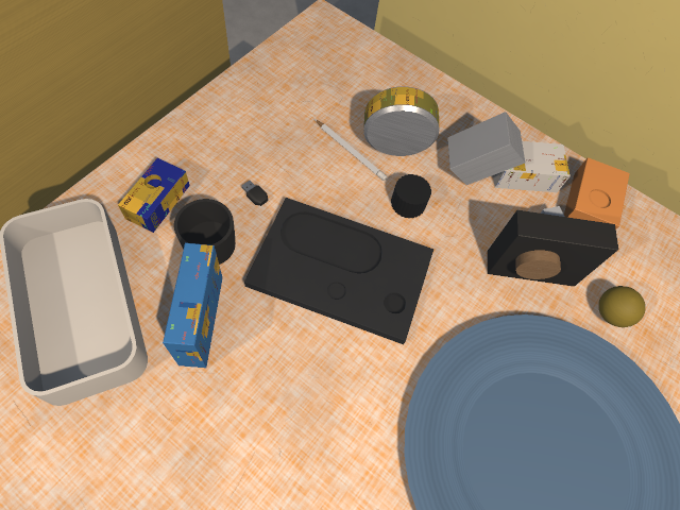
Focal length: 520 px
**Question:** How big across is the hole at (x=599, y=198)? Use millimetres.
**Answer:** 25

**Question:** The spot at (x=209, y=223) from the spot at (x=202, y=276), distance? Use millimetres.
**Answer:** 114

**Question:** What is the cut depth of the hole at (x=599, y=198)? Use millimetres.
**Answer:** 3

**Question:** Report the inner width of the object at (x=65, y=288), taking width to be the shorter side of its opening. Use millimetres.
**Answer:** 89

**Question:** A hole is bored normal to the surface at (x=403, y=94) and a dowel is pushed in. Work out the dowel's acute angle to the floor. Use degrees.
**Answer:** 82

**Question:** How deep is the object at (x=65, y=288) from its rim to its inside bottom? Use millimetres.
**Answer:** 39

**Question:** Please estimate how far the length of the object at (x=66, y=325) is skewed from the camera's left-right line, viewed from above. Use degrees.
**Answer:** 68

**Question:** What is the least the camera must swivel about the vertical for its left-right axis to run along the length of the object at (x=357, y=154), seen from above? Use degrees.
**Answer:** 45

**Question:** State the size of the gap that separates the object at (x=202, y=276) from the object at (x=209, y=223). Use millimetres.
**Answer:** 9

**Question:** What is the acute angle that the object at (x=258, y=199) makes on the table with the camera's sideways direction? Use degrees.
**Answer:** 47

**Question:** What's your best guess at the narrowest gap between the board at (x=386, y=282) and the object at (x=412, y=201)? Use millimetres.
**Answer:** 34

